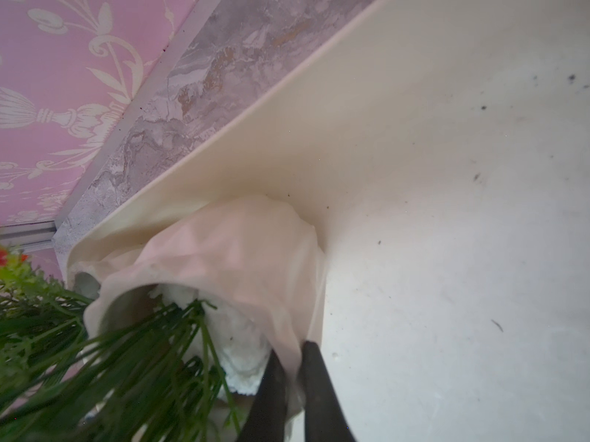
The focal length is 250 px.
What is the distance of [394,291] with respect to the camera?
142 millimetres

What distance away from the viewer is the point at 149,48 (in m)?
0.23

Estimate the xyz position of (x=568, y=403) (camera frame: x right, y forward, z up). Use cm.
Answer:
(12.0, 11.1, -7.5)

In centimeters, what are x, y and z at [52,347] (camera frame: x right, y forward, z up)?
(-13.4, 13.6, -6.5)

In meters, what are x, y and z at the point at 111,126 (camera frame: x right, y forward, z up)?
(-0.227, 0.302, 0.109)

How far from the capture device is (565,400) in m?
0.11

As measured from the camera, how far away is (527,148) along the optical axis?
106 mm

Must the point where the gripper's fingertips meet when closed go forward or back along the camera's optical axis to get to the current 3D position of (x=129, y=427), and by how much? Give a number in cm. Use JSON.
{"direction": "back", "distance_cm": 1.7}

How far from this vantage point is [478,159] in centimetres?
11.5

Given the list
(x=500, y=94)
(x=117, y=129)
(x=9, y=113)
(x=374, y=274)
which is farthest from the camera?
(x=117, y=129)

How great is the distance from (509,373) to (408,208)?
0.09m

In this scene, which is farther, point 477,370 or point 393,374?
point 393,374

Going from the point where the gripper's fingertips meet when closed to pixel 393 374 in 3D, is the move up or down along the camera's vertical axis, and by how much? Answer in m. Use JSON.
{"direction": "down", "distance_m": 0.036}

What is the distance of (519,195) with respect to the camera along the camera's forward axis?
0.359 ft

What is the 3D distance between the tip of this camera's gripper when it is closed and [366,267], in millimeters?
72

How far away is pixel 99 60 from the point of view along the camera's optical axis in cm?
22.1

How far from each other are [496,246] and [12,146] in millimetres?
441

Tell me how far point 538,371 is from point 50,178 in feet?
1.73

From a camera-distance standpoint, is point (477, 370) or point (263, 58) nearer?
point (477, 370)

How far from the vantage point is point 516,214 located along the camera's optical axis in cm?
11.1

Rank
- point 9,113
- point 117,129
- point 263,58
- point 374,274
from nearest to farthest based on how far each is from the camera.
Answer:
point 374,274
point 263,58
point 9,113
point 117,129

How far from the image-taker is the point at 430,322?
13.5 cm

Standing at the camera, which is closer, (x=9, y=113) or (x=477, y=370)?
(x=477, y=370)

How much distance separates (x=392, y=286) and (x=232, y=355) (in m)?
0.09

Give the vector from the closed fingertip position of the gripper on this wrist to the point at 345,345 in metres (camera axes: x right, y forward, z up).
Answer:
(0.034, 0.067, -0.026)

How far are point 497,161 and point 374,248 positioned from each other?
6.8 centimetres

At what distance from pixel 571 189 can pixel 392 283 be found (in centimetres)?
8.3
